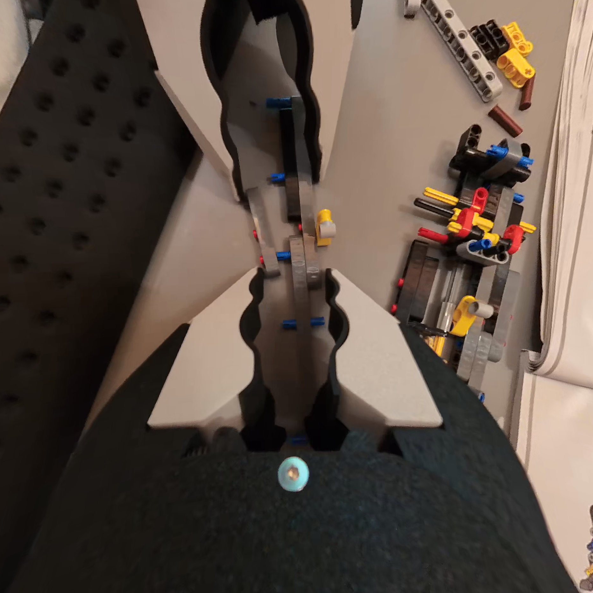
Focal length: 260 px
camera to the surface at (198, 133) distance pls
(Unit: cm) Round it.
12
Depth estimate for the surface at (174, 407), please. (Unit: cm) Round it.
7
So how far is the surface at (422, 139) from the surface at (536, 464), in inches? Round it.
8
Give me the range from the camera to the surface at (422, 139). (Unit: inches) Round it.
6
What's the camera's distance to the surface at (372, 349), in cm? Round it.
8
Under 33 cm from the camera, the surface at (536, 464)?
yes
